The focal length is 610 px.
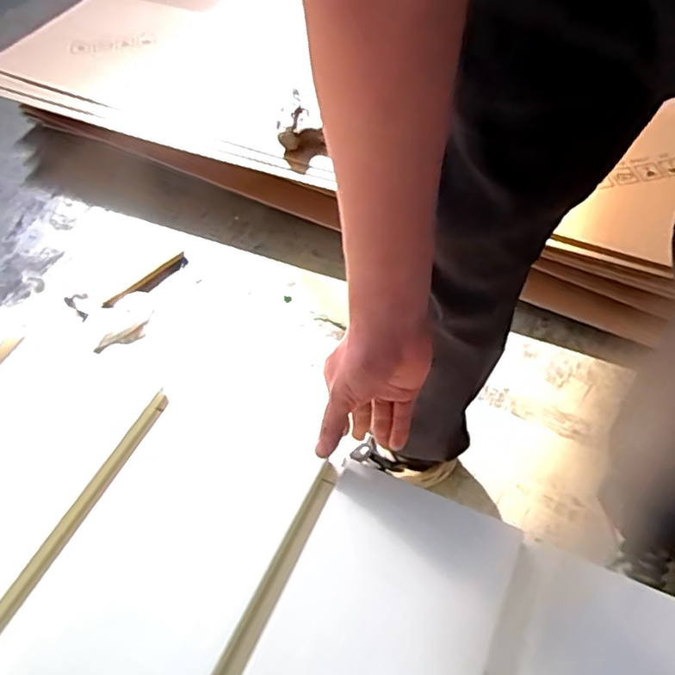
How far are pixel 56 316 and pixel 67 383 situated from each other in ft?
0.535

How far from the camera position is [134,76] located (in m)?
1.464

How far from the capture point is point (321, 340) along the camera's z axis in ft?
3.786

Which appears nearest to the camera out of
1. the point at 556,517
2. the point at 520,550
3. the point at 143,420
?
the point at 520,550

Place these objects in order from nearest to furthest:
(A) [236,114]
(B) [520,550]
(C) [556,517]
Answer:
(B) [520,550], (C) [556,517], (A) [236,114]

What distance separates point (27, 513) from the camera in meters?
1.004

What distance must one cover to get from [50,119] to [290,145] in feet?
2.144

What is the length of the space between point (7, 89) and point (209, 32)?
520 mm

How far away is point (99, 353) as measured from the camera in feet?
3.685

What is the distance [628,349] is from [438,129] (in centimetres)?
86.0

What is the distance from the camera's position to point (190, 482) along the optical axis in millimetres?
1032

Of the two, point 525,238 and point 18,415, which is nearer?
point 525,238

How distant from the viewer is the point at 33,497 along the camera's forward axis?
1.017m

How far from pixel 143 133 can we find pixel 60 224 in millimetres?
323

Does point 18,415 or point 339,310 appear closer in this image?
point 18,415

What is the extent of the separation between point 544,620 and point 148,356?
88.0 centimetres

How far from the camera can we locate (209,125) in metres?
1.635

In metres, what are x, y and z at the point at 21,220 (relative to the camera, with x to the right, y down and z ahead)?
(-0.689, -0.255, 1.342)

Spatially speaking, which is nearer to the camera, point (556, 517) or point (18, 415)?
point (556, 517)

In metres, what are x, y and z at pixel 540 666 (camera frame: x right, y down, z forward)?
(0.141, 0.230, 0.429)

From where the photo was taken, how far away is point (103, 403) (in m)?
1.090

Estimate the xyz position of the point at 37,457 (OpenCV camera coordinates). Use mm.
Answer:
(-506, 202, 1036)

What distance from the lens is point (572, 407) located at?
110.9 cm
